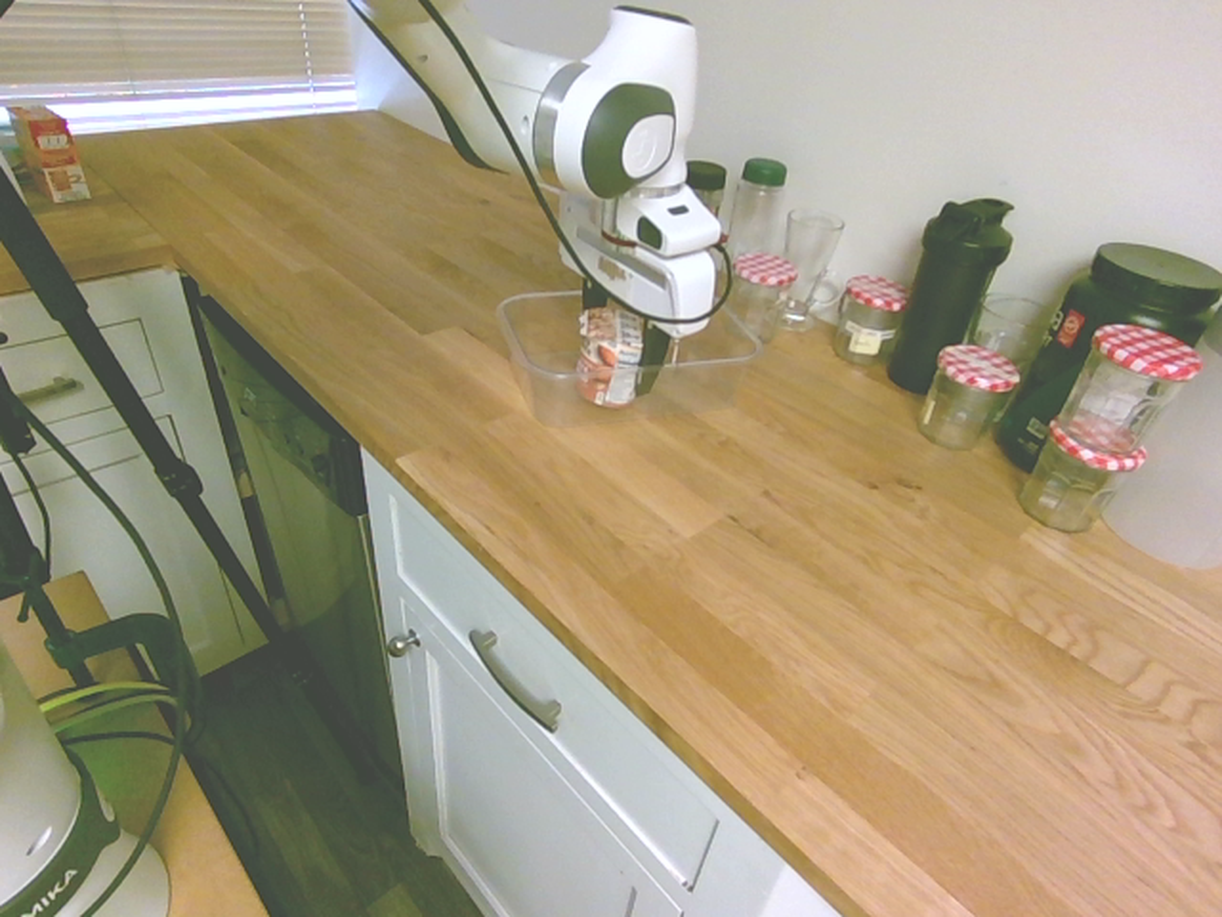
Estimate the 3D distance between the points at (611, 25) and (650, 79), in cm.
5.7
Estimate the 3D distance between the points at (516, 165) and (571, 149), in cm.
6.6
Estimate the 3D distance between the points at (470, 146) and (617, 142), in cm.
13.6
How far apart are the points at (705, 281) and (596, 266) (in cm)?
13.4
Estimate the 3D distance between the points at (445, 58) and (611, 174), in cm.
14.1
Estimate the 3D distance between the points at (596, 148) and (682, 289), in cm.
15.6
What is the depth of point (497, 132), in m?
0.583
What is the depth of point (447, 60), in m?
0.539
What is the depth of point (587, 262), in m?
0.767
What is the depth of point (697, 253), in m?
0.668
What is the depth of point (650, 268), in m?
0.696
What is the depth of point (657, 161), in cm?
59.2
